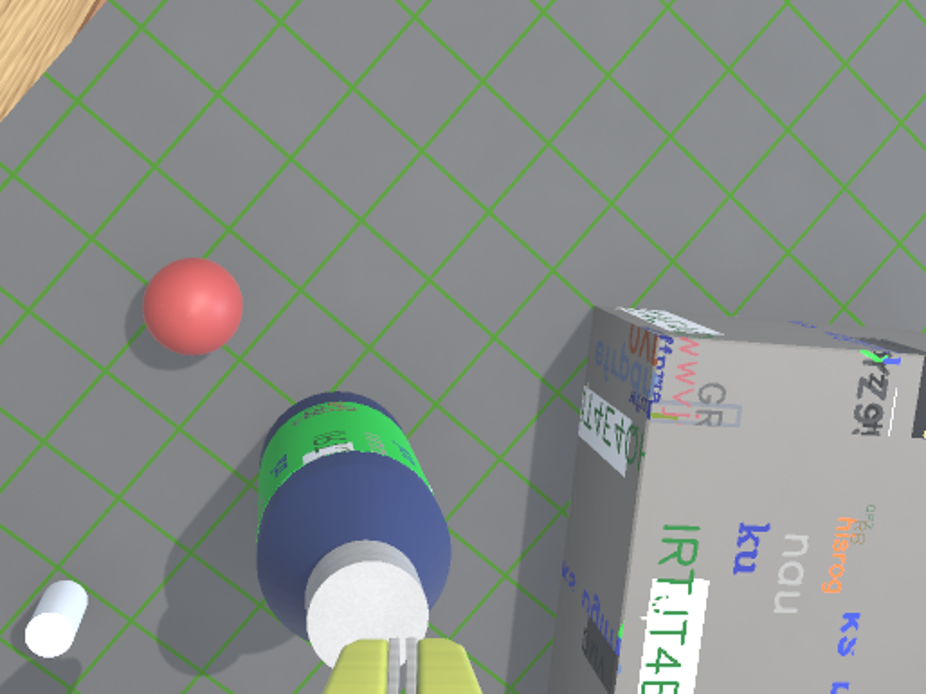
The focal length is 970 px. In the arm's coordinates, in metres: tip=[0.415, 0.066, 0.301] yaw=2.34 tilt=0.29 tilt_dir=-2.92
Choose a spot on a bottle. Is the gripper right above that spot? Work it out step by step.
Bottle: pixel (346, 527)
Spot straight below the gripper: (322, 348)
Error right in the picture ~ 0.000 m
Error up in the picture ~ -0.027 m
Picture right, in the arm's axes = (cos(yaw), sin(yaw)) = (cos(2.34), sin(2.34)) = (-0.696, 0.718)
Picture up, in the arm's axes = (-sin(yaw), cos(yaw)) = (-0.718, -0.696)
Move = error right * picture right + error up * picture up = 0.000 * (-0.696, 0.718) + (-0.027) * (-0.718, -0.696) = (0.019, 0.019) m
New position = tip + move = (0.415, 0.066) + (0.019, 0.019) = (0.434, 0.085) m
Distance to move = sqrt(0.019**2 + 0.019**2) = 0.027 m
Lined up (within 0.02 m)? 0.027 >= 0.02, so no
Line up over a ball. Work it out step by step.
Ball: pixel (191, 307)
Spot straight below the gripper: (322, 348)
Error right in the picture ~ -0.042 m
Error up in the picture ~ 0.023 m
Picture right, in the arm's axes = (cos(yaw), sin(yaw)) = (cos(2.34), sin(2.34)) = (-0.696, 0.718)
Picture up, in the arm's axes = (-sin(yaw), cos(yaw)) = (-0.718, -0.696)
Move = error right * picture right + error up * picture up = -0.042 * (-0.696, 0.718) + 0.023 * (-0.718, -0.696) = (0.013, -0.046) m
New position = tip + move = (0.415, 0.066) + (0.013, -0.046) = (0.428, 0.020) m
Distance to move = sqrt(0.013**2 + (-0.046)**2) = 0.048 m
Lined up to begin with (within 0.02 m)? 0.048 >= 0.02, so no
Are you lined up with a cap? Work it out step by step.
Cap: pixel (56, 619)
Spot straight below the gripper: (322, 348)
Error right in the picture ~ -0.092 m
Error up in the picture ~ -0.082 m
Picture right, in the arm's axes = (cos(yaw), sin(yaw)) = (cos(2.34), sin(2.34)) = (-0.696, 0.718)
Picture up, in the arm's axes = (-sin(yaw), cos(yaw)) = (-0.718, -0.696)
Move = error right * picture right + error up * picture up = -0.092 * (-0.696, 0.718) + (-0.082) * (-0.718, -0.696) = (0.123, -0.009) m
New position = tip + move = (0.415, 0.066) + (0.123, -0.009) = (0.538, 0.057) m
Distance to move = sqrt(0.123**2 + (-0.009)**2) = 0.123 m
Lined up (within 0.02 m)? 0.123 >= 0.02, so no
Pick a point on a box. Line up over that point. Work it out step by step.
Box: pixel (780, 518)
Spot straight below the gripper: (322, 348)
Error right in the picture ~ 0.144 m
Error up in the picture ~ -0.049 m
Picture right, in the arm's axes = (cos(yaw), sin(yaw)) = (cos(2.34), sin(2.34)) = (-0.696, 0.718)
Picture up, in the arm's axes = (-sin(yaw), cos(yaw)) = (-0.718, -0.696)
Move = error right * picture right + error up * picture up = 0.144 * (-0.696, 0.718) + (-0.049) * (-0.718, -0.696) = (-0.065, 0.137) m
New position = tip + move = (0.415, 0.066) + (-0.065, 0.137) = (0.350, 0.203) m
Distance to move = sqrt((-0.065)**2 + 0.137**2) = 0.152 m
Lined up to begin with (within 0.02 m)? 0.152 >= 0.02, so no
